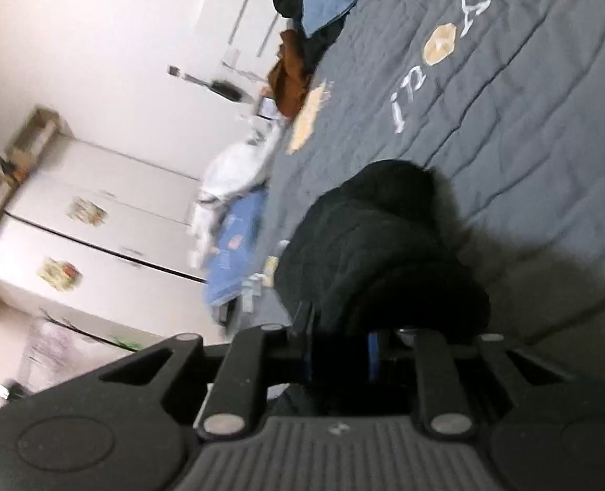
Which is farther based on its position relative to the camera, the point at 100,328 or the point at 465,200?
the point at 100,328

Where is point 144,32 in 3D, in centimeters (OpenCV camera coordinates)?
(-87.3, -110.8, 171.8)

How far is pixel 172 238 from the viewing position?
2313 millimetres

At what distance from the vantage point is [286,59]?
1034 mm

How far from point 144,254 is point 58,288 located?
57.5 centimetres

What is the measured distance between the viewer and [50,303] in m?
1.872

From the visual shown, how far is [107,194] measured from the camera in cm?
227.5

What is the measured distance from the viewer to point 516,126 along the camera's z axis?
9.66 inches

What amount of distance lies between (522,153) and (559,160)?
0.118 ft

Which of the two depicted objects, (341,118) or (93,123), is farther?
(93,123)

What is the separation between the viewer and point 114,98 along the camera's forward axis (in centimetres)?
209.0

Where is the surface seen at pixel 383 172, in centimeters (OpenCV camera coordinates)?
(6.2, -5.7, 29.3)

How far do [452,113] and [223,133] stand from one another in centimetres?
214.5

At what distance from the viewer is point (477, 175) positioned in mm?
276

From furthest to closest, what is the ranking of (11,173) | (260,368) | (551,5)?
(11,173) → (551,5) → (260,368)

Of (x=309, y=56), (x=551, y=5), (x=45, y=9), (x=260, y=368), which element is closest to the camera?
(x=260, y=368)

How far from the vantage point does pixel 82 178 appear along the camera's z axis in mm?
2254

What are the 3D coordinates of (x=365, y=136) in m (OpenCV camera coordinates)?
(0.085, -0.151, 0.518)

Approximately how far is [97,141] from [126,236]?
77.8cm

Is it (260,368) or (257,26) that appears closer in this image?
(260,368)

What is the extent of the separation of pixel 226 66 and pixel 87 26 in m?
0.876

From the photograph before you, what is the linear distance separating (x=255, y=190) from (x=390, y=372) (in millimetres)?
1185

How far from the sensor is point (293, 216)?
741mm
